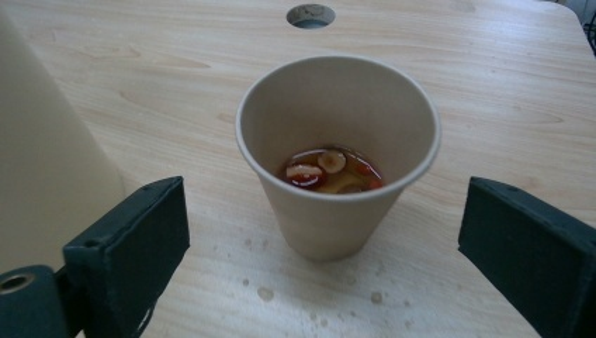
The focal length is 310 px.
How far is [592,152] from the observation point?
0.200m

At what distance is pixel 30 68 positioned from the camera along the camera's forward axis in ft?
0.397

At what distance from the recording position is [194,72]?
0.263m

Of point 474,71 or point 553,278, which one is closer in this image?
point 553,278

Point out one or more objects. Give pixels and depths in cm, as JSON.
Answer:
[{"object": "brown paper cup", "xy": [338, 154], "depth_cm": 16.9}]

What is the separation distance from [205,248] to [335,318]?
0.078m

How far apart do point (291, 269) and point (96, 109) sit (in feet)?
0.661

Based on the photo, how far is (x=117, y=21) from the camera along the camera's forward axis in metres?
0.317

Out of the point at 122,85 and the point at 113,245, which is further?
the point at 122,85

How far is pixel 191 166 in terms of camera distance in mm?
203

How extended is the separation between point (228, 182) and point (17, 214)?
0.332ft

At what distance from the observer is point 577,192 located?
0.183 m

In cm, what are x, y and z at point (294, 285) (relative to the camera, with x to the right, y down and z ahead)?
(-0.1, 6.0, 15.7)

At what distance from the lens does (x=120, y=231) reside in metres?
0.061

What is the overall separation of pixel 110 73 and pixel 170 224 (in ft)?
0.814

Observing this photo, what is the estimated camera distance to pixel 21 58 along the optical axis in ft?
0.381

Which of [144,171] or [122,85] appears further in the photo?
[122,85]

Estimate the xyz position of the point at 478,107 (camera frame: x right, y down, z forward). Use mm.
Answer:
(136, -46, 227)
